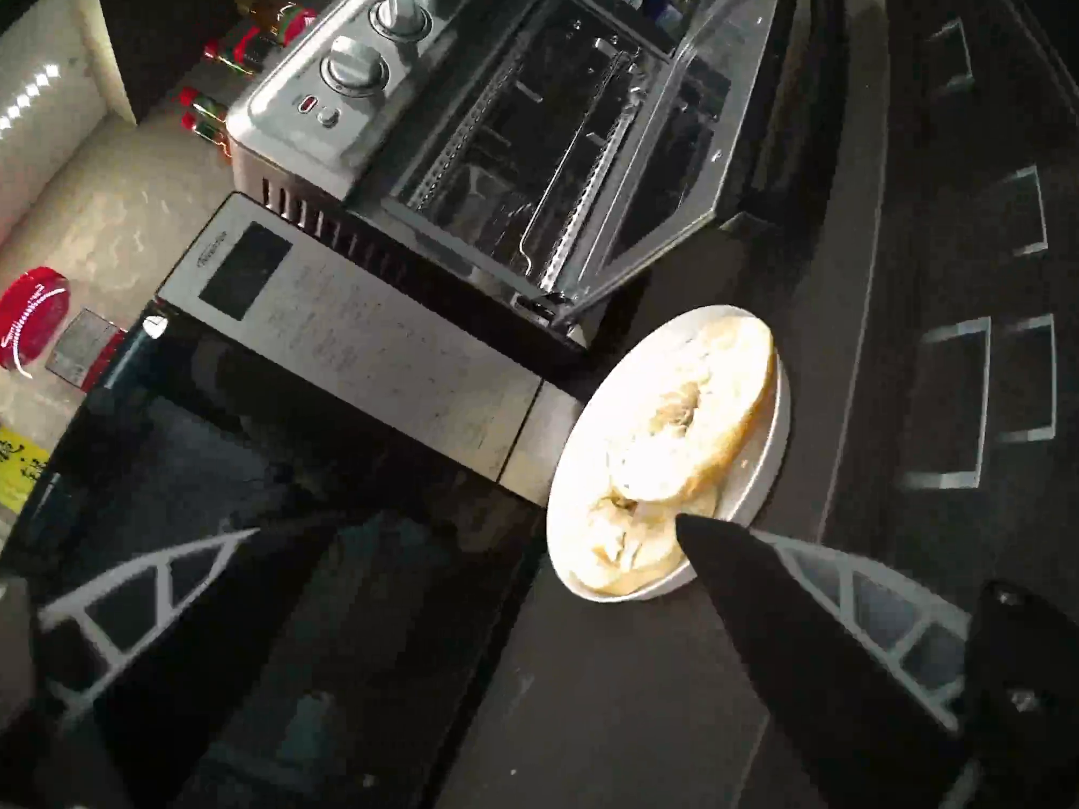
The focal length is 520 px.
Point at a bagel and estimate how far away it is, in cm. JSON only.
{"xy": [683, 439], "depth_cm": 24.1}
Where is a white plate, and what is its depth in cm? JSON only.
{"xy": [749, 479], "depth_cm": 22.0}
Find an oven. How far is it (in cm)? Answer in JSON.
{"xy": [483, 128], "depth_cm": 44.2}
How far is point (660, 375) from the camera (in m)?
0.295
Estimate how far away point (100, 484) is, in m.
0.267
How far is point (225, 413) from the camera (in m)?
0.300
